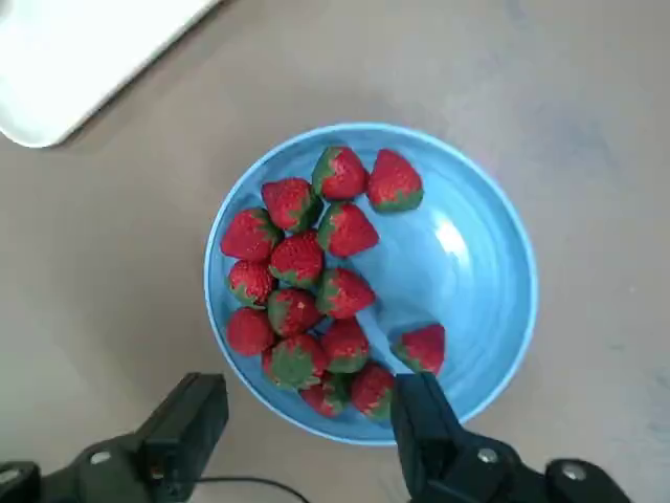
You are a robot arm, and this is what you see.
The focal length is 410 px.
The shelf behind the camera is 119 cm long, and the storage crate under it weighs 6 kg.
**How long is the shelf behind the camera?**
The shelf behind the camera is 119 cm long.

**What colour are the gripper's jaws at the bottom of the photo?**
Black

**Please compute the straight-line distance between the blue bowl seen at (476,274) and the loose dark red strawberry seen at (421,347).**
Approximately 56 mm

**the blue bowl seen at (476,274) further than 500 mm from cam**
No

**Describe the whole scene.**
A round bowl holding a group of strawberries sits on a plain surface, seen from above. Most of the fruit is gathered on the left side of the bowl, with one strawberry apart on the right. Two gripper jaws reach in from the bottom, and part of a pale tray-like object shows in the top left corner.

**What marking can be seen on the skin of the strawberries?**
Their skin is dotted with small seeds.

